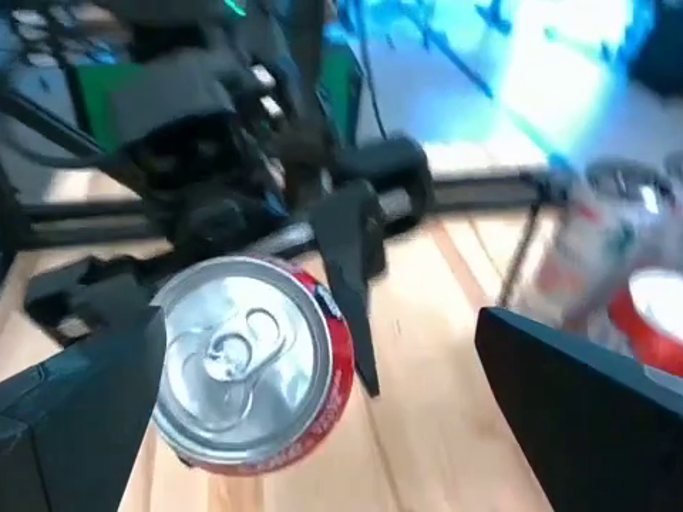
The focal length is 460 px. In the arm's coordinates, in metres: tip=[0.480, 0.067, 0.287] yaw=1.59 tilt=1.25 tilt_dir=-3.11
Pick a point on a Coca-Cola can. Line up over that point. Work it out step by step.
Coca-Cola can: at (666, 324)
Spot straight below the gripper: (332, 405)
Offset right in the picture ≈ 0.205 m
Offset up in the picture ≈ 0.108 m
Picture right, in the arm's axes = (cos(yaw), sin(yaw)) = (cos(1.59), sin(1.59)) = (-0.019, 1.000)
Picture up, in the arm's axes = (-sin(yaw), cos(yaw)) = (-1.000, -0.019)
Move = offset right × picture right + offset up × picture up = 0.205 × (-0.019, 1.000) + 0.108 × (-1.000, -0.019) = (-0.112, 0.203) m
Goal = tip + move = (0.480, 0.067) + (-0.112, 0.203) = (0.368, 0.270) m
Length of the move = √((-0.112)² + 0.203²) = 0.232 m
Lined up before moving (within 0.02 m)? 0.232 ≥ 0.02, so no
